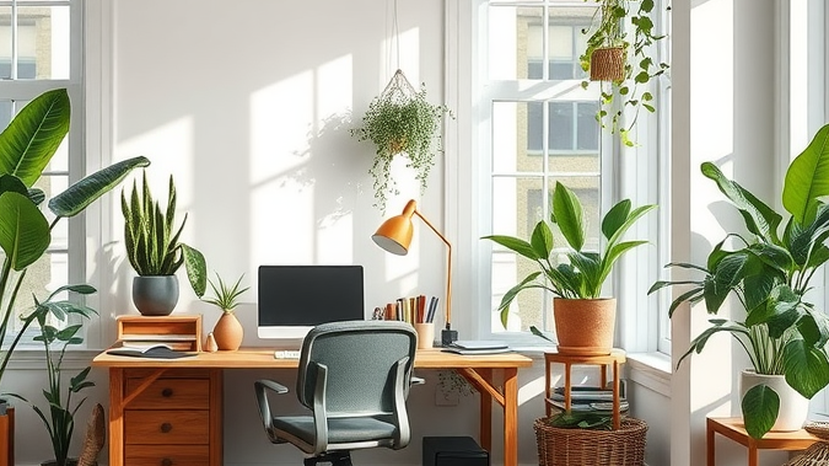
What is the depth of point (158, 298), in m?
4.527
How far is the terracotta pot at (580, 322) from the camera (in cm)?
439.1
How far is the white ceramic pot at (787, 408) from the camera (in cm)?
348.8
